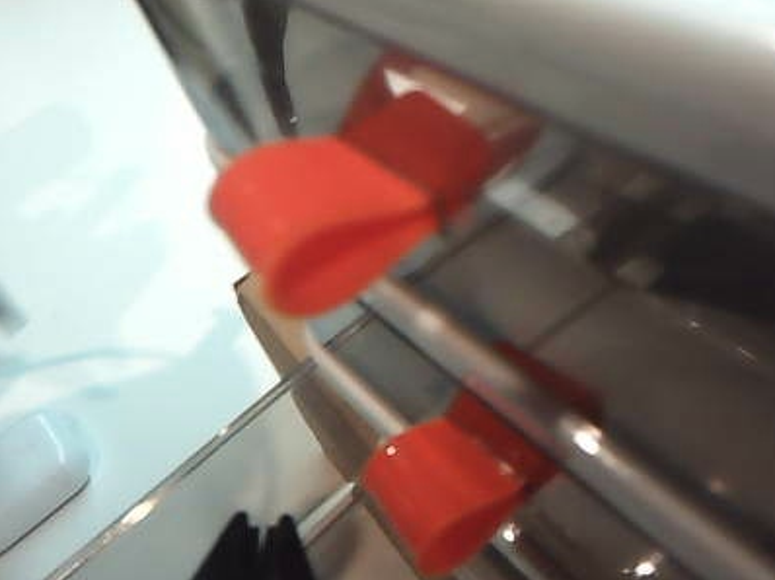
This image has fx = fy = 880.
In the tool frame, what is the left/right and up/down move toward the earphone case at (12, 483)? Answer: Left: 0.131 metres and down: 0.203 metres.
